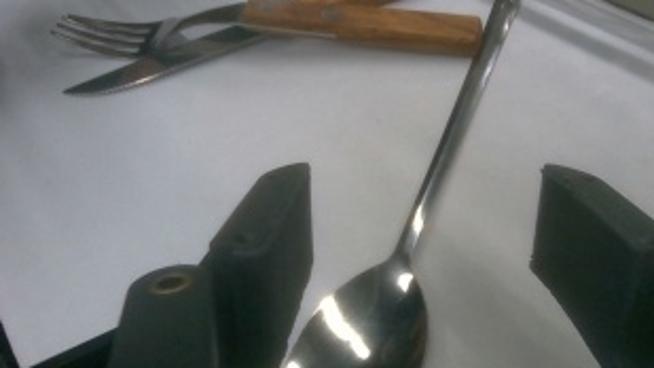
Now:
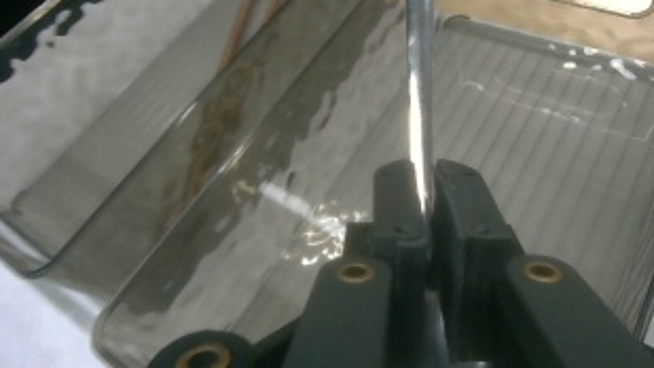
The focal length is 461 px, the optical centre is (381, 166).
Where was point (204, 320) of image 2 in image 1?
out of view
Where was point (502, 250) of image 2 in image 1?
on the gripper
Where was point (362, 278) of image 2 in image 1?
on the gripper
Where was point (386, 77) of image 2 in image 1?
out of view
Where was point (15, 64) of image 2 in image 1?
out of view
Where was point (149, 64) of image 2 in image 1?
out of view
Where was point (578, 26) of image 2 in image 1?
out of view
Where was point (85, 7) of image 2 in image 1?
out of view
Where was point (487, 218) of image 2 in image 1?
on the gripper
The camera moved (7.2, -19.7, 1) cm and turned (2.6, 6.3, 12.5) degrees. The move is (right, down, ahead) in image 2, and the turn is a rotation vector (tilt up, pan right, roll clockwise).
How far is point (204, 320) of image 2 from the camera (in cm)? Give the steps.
Match in image 1: out of view, so can't triangulate
Estimated depth ≈ 20.3 cm
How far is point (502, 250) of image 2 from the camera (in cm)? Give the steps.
Match in image 1: it moves with the camera, so can't triangulate
Estimated depth ≈ 7.6 cm
